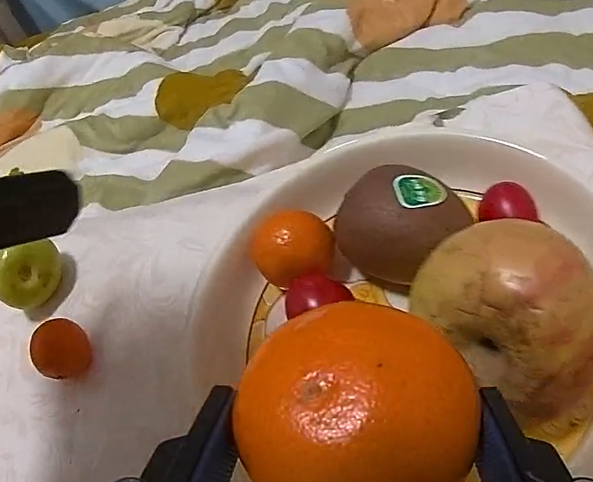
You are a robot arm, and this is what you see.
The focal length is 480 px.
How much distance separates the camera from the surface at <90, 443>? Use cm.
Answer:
About 21.8 cm
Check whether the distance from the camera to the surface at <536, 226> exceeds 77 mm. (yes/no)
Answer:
Yes
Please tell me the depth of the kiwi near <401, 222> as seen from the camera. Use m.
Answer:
About 0.188 m
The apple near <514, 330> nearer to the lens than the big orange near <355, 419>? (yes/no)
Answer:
No
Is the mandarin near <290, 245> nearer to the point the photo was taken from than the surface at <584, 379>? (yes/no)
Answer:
No
